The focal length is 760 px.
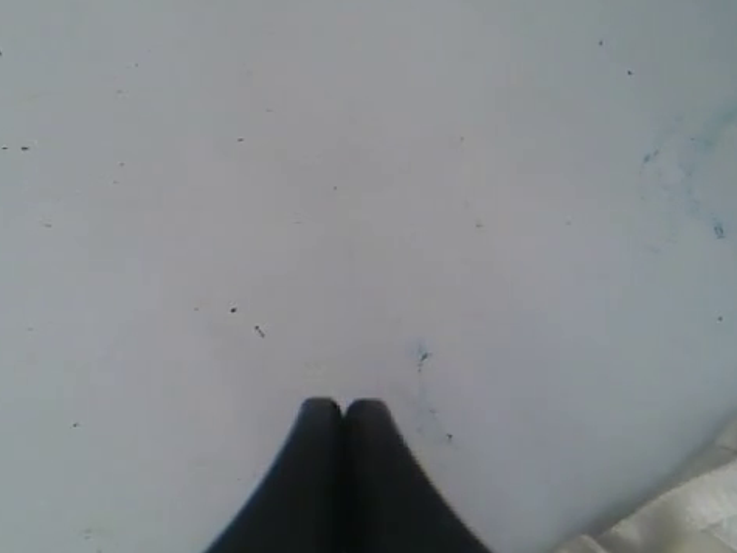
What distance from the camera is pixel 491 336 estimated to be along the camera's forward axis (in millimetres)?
341

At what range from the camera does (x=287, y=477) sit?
9.2cm

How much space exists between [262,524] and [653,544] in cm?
28.0

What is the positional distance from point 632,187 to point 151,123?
238 mm

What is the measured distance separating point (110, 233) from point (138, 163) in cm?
3.6

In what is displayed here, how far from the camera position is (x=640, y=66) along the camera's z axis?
417 mm

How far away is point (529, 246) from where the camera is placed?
0.364m

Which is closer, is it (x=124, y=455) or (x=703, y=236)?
(x=124, y=455)

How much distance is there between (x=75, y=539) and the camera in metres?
0.270

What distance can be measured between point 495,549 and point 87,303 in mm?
186

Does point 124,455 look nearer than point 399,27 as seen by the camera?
Yes

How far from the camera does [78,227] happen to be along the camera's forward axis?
1.019ft

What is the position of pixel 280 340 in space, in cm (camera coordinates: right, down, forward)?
(-3.6, 2.6, 31.3)

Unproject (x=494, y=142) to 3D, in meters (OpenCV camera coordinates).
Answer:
(0.062, -0.067, 0.381)

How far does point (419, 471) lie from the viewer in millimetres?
95

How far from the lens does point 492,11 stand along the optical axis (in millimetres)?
407

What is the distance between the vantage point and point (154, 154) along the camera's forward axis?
33.3 centimetres

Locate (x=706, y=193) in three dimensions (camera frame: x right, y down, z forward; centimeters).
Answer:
(17.3, -4.3, 40.3)

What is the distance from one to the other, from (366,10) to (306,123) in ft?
0.261

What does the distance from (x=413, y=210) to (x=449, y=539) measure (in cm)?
28.2
